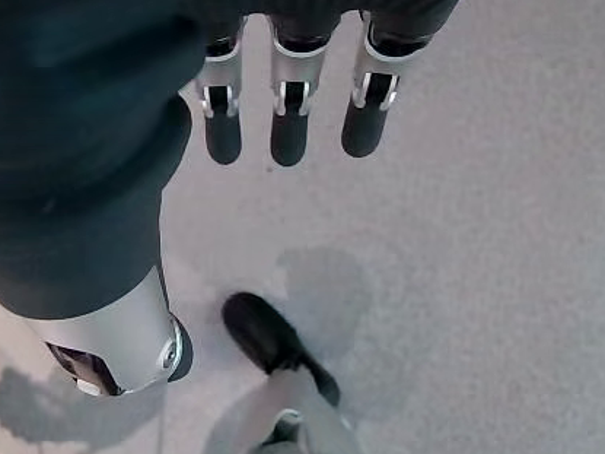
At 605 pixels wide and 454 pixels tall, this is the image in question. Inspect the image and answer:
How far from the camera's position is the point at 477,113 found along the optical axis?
0.69 meters

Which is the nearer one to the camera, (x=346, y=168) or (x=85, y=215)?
(x=85, y=215)

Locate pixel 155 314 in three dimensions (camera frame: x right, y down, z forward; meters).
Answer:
(-0.052, 0.031, 0.156)

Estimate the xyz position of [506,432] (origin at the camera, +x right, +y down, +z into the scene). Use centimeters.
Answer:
(25.1, 25.7, 60.2)

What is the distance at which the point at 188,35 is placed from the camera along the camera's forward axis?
7.8 cm

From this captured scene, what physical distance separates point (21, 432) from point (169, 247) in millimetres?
342

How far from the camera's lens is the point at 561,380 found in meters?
0.61

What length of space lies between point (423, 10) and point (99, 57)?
0.07 metres

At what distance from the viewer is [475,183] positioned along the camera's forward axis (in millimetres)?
666

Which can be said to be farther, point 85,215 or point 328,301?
point 328,301

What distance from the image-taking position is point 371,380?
614mm

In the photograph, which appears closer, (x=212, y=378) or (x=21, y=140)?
(x=21, y=140)

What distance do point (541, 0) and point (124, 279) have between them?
2.553 ft

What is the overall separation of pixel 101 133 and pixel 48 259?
37 millimetres

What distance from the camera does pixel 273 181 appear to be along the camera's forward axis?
67.2 cm

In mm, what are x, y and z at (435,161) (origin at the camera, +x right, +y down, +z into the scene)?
(179, -89, 673)

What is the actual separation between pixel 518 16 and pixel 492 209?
0.917ft

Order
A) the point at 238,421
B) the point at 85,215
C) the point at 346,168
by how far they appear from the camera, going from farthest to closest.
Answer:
the point at 346,168 > the point at 238,421 > the point at 85,215

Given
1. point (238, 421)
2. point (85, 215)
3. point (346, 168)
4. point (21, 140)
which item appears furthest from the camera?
point (346, 168)

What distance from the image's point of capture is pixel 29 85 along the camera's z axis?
61mm

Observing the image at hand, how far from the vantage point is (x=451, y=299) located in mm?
634

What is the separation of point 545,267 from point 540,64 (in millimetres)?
279

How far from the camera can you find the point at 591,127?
67.8 cm
